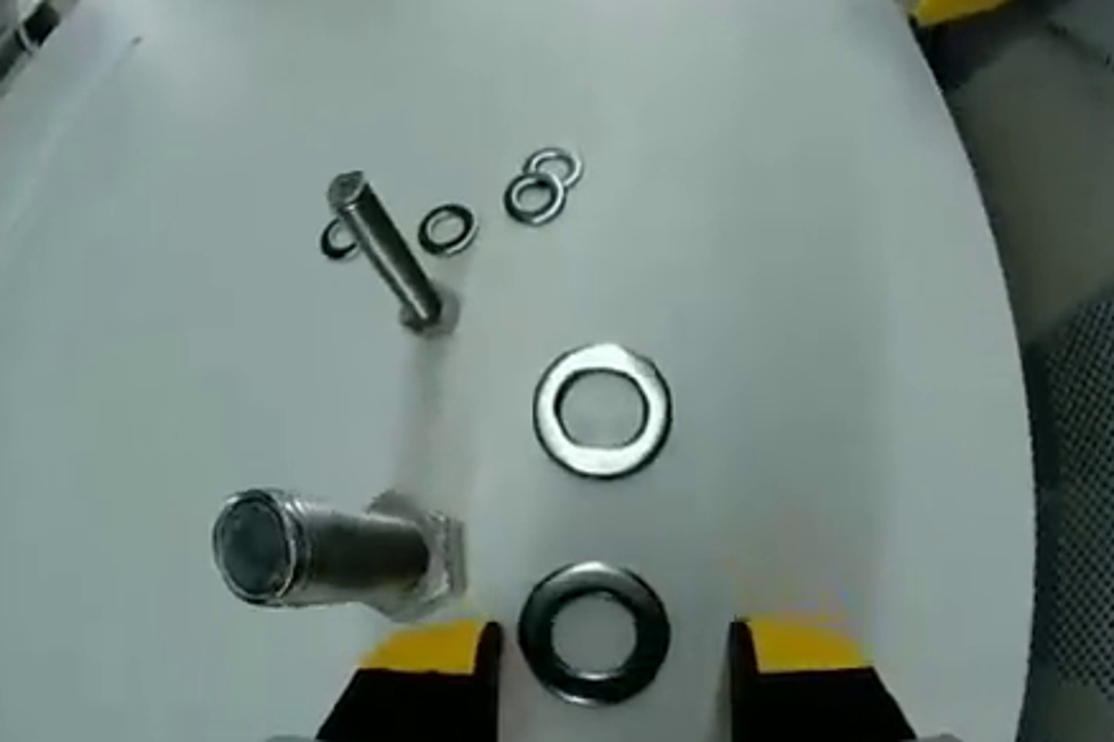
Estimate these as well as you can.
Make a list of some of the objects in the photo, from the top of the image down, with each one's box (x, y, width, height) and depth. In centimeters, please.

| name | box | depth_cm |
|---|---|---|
| metal washer | [523, 145, 61, 44] | 16.9 |
| metal bolt | [326, 171, 130, 163] | 13.7 |
| metal washer | [319, 217, 40, 46] | 16.2 |
| metal washer | [533, 344, 140, 135] | 14.4 |
| metal bolt | [212, 490, 249, 130] | 10.4 |
| metal washer | [517, 561, 153, 145] | 12.6 |

